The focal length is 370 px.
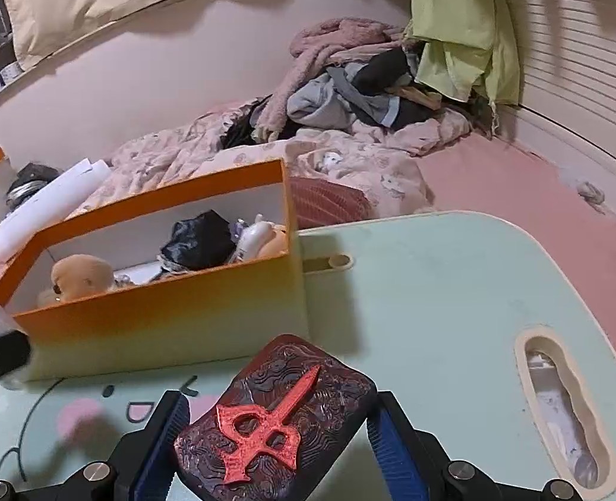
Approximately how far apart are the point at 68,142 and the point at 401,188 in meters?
1.33

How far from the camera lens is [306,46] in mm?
1079

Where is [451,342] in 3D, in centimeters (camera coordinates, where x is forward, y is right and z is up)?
(18.9, 8.1, -4.8)

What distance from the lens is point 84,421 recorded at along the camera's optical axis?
6.91 inches

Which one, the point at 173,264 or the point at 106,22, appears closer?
the point at 173,264

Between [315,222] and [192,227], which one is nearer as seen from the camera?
[192,227]

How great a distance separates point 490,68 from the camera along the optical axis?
76.3 cm

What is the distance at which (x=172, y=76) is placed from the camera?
3.818 feet

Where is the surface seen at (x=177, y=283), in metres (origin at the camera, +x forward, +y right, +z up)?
(0.166, -0.062, -0.014)

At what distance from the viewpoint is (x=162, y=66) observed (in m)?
1.14

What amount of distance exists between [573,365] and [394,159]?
19.04 inches

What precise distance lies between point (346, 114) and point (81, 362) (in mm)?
843

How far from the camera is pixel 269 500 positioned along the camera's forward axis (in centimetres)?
7.5

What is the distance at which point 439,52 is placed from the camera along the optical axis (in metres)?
0.86

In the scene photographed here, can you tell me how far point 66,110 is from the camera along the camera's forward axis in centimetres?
114.8

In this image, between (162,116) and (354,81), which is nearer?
(354,81)

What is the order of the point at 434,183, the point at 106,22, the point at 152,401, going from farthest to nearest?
the point at 106,22
the point at 434,183
the point at 152,401

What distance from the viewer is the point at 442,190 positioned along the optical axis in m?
0.67

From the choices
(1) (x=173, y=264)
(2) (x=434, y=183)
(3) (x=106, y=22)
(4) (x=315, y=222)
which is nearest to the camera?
(1) (x=173, y=264)

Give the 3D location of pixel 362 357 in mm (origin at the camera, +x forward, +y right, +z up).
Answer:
(191, 30, -57)

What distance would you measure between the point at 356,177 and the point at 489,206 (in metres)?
0.27

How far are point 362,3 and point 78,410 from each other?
1.40 meters

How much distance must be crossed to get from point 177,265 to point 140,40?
1249 millimetres
